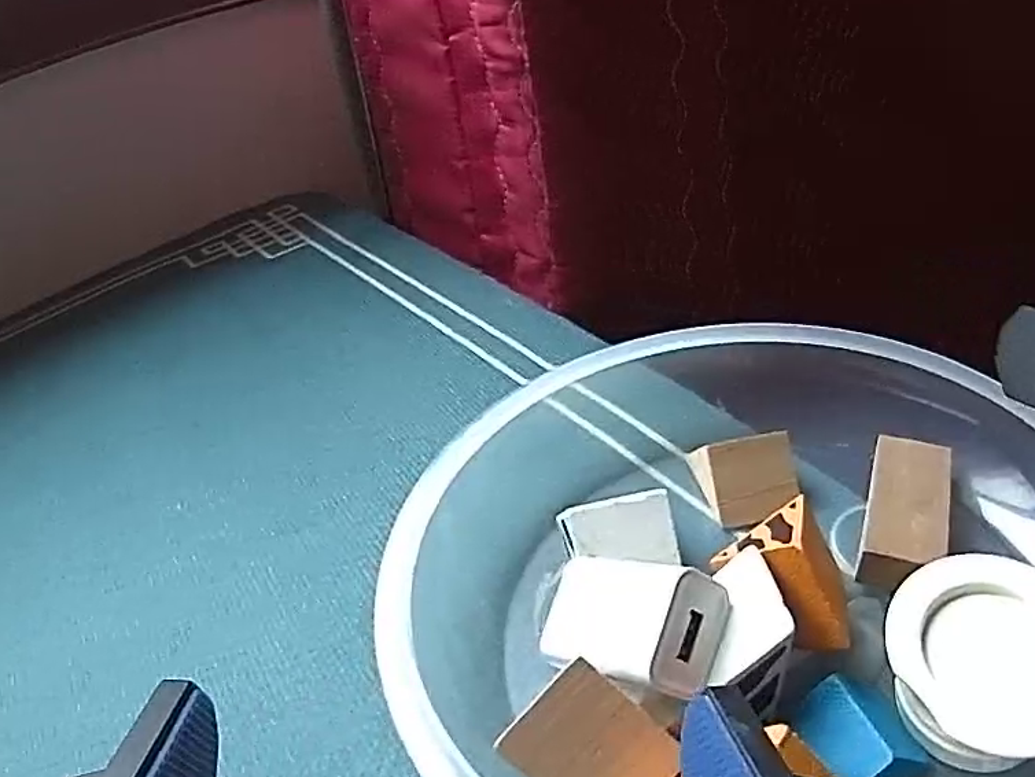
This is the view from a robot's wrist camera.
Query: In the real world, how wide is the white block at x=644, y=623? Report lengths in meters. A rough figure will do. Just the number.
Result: 0.03
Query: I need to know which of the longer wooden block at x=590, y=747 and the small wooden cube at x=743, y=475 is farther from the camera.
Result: small wooden cube
